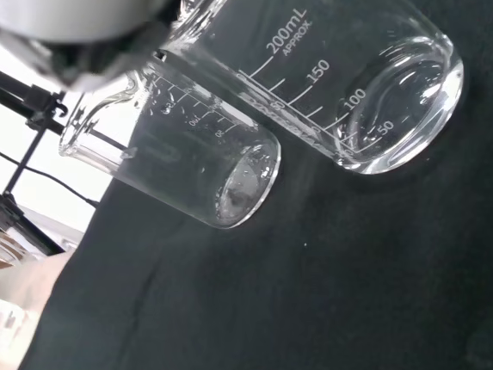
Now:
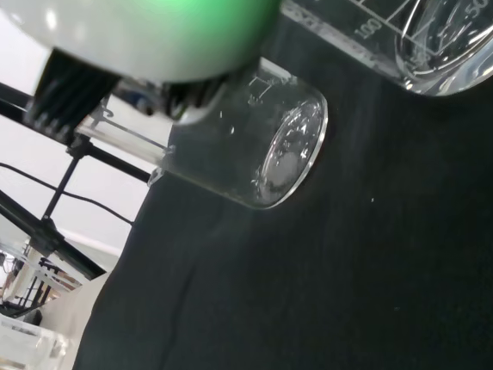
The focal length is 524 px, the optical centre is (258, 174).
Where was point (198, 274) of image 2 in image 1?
[159, 273]
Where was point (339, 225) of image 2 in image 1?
[279, 257]
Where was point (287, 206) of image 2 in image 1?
[241, 230]
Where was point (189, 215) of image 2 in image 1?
[153, 216]
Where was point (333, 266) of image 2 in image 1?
[272, 289]
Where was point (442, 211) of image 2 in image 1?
[351, 264]
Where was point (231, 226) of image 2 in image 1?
[191, 236]
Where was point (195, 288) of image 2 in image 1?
[156, 286]
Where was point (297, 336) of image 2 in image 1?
[240, 340]
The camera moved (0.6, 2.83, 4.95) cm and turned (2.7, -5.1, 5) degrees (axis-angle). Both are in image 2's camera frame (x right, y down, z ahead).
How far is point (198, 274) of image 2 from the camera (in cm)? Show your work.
Match in image 1: (159, 273)
Lens distortion: small
Without the rotation = (159, 273) rotated by (-2.7, 5.1, -5) degrees = (216, 304)
Disparity in y = 304 - 274 = 30 px
Pixels from centre = 304 - 174 = 130 px
Depth = (focal length * move down - pixels from centre * move ahead) / disparity = (524 * 2.83 - 130 * 4.95) / 30 = (1482.92 - 643.5) / 30 = 839.42 / 30 = 28.0 cm
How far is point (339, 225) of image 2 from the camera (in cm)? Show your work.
Match in image 1: (279, 257)
Lens distortion: small
Without the rotation = (279, 257) rotated by (-2.7, 5.1, -5) degrees = (335, 279)
Disparity in y = 279 - 225 = 54 px
Pixels from centre = 279 - 174 = 105 px
Depth = (focal length * move down - pixels from centre * move ahead) / disparity = (524 * 2.83 - 105 * 4.95) / 54 = (1482.92 - 519.75) / 54 = 963.17 / 54 = 17.8 cm
